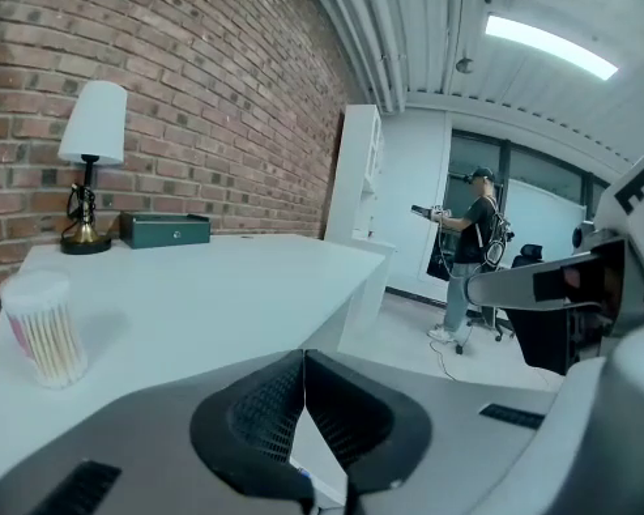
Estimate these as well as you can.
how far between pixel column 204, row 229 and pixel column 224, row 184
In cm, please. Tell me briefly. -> Pixel column 224, row 184 lies at a distance from pixel column 204, row 229 of about 29.4 centimeters.
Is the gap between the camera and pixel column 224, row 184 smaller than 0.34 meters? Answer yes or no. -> no
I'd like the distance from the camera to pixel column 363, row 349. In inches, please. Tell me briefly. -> From the viewpoint of this photo, pixel column 363, row 349 is 57.6 inches away.
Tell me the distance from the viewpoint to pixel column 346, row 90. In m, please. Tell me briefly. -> In this image, the depth of pixel column 346, row 90 is roughly 1.669 meters.
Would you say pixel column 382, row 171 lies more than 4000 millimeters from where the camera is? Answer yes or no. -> no
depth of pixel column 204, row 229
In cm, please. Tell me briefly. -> From the viewpoint of this photo, pixel column 204, row 229 is 58.1 centimeters away.
